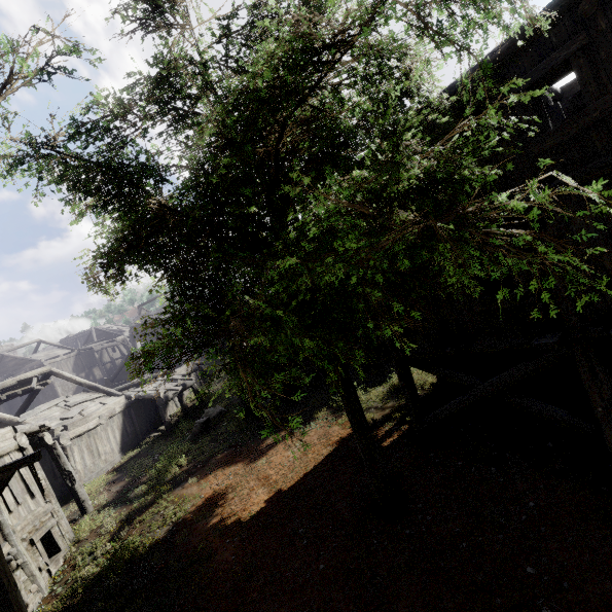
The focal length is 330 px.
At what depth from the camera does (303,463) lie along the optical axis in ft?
39.3

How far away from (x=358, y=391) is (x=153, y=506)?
9.42 meters

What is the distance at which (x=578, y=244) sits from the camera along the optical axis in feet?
20.3

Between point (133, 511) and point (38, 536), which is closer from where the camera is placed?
point (38, 536)

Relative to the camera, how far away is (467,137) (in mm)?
7123

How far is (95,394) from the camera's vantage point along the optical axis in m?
20.6

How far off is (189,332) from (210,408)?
1882 centimetres

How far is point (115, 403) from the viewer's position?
20.3 m

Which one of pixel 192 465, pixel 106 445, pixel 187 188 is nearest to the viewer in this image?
pixel 187 188

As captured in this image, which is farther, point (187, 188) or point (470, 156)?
point (187, 188)

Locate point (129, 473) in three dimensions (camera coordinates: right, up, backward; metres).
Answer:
(-8.72, -8.25, -16.42)

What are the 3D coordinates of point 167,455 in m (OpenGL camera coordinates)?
(-7.03, -7.54, -16.87)

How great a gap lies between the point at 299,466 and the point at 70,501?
481 inches

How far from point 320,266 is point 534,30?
255 inches

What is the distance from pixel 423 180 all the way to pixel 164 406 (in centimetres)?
2163

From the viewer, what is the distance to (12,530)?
975cm

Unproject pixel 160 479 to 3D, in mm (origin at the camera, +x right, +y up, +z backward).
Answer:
(-6355, -7606, -14612)

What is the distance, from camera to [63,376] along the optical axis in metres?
21.2

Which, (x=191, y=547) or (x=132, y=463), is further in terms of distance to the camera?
(x=132, y=463)

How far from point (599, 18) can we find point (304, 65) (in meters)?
5.45

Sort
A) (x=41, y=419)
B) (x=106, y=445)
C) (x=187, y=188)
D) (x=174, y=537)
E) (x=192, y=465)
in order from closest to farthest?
(x=187, y=188) < (x=174, y=537) < (x=192, y=465) < (x=41, y=419) < (x=106, y=445)

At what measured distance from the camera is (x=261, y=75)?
3.51 m

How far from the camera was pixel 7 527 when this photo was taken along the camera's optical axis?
31.7ft
